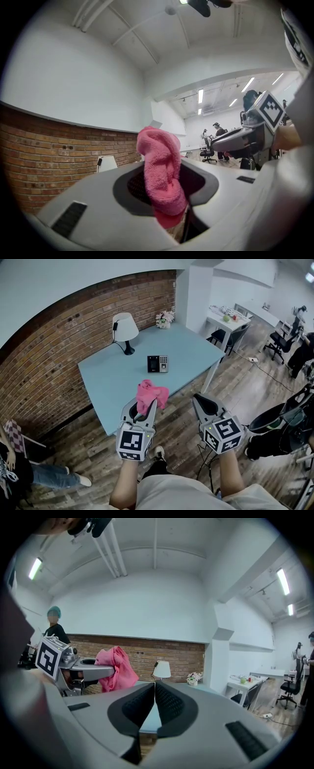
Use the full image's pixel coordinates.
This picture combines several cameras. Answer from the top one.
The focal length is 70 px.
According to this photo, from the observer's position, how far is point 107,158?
0.508m

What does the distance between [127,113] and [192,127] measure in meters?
5.025

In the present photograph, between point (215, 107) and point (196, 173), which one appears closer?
point (196, 173)

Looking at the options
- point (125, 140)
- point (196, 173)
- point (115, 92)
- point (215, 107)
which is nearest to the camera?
point (196, 173)

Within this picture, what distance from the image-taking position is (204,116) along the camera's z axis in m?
4.932

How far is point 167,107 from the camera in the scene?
2.964 m

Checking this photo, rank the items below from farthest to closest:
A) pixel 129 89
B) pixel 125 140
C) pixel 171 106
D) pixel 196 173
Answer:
pixel 171 106, pixel 129 89, pixel 125 140, pixel 196 173

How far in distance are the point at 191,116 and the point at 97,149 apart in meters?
5.647

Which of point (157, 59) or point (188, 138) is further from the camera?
point (188, 138)

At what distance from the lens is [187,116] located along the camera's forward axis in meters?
5.460

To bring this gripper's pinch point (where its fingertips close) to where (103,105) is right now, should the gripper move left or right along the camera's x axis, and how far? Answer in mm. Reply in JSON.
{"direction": "left", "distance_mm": 668}

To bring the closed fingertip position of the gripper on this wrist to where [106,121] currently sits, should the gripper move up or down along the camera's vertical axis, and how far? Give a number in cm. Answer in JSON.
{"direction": "up", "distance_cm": 7.5}

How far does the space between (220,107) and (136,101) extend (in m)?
5.674

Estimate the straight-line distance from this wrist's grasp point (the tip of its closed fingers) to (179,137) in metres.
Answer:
4.096

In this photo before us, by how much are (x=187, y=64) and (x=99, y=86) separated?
60.08 inches

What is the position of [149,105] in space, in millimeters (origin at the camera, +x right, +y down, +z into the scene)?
(-213, -352, 1363)

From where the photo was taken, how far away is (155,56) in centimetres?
139.7

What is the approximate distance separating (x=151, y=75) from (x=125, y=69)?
640 millimetres

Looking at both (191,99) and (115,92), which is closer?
(115,92)

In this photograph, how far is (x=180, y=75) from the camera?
123.3 cm

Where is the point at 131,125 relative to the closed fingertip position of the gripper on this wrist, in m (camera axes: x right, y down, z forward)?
(-0.447, -0.023, 0.968)

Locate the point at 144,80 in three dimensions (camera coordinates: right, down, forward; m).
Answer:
(-0.402, -1.072, 1.664)

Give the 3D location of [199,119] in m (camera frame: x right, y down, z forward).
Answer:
(2.838, -0.285, 5.074)

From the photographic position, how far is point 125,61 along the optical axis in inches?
44.83

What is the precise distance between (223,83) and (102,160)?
4.337 meters

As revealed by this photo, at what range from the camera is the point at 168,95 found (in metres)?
1.460

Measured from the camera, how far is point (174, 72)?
1296 millimetres
